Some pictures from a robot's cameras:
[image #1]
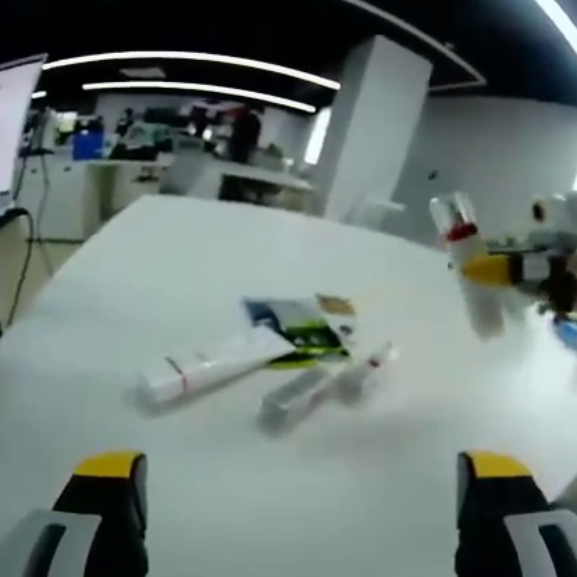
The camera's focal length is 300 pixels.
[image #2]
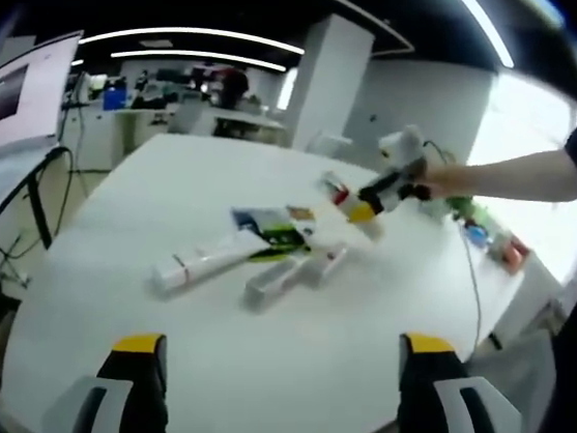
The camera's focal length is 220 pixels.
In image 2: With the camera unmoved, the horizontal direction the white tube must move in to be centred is right.
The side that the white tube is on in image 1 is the left.
